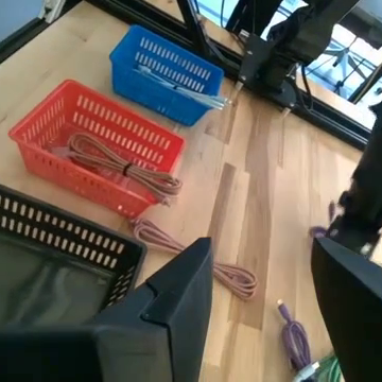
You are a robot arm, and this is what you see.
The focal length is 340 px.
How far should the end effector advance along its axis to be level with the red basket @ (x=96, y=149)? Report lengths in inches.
11.5 in
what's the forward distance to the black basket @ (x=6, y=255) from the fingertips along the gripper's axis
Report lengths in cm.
17.0 cm
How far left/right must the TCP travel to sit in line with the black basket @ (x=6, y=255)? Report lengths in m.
left 0.217 m
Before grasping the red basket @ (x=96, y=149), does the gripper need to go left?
yes
